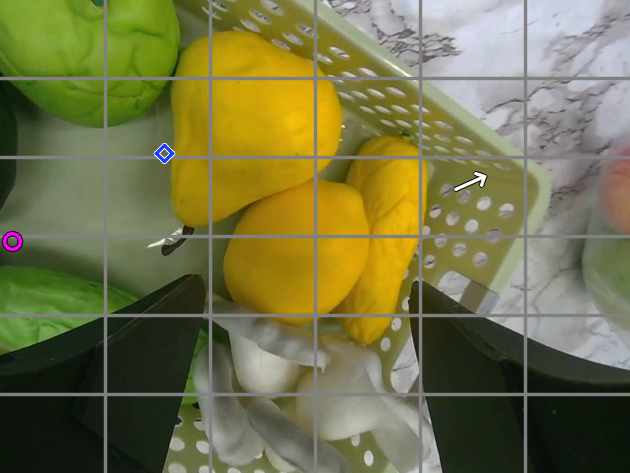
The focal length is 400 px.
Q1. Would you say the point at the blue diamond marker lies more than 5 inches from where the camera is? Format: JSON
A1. {"value": true}

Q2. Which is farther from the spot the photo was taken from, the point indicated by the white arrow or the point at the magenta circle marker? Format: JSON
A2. {"value": "point indicated by the white arrow"}

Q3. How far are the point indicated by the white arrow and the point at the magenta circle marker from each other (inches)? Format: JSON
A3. {"value_in": 9.7}

